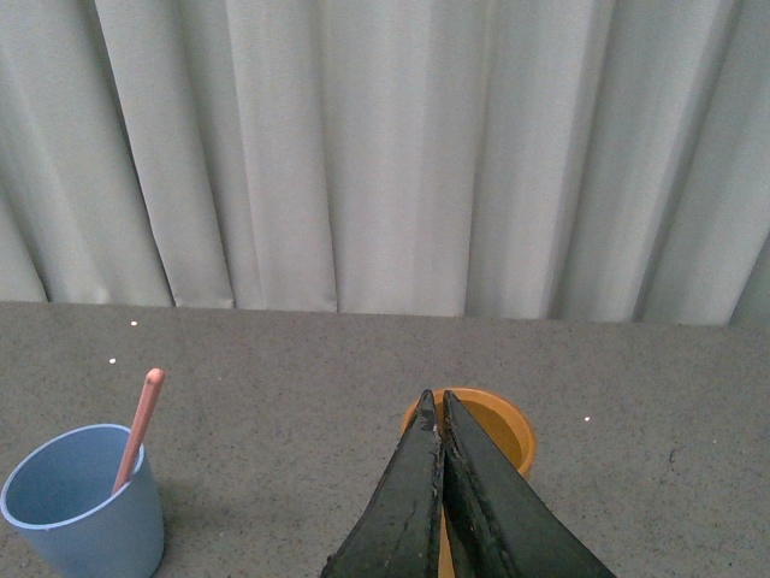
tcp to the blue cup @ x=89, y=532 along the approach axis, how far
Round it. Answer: Roughly 9 cm ahead of the tips.
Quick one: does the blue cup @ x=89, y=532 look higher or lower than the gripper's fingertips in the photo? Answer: In the photo, the blue cup @ x=89, y=532 appears lower than the gripper's fingertips.
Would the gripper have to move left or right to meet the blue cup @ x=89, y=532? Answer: Looks like left.
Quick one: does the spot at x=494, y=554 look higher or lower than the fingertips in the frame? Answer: In the frame, the spot at x=494, y=554 appears lower than the fingertips.
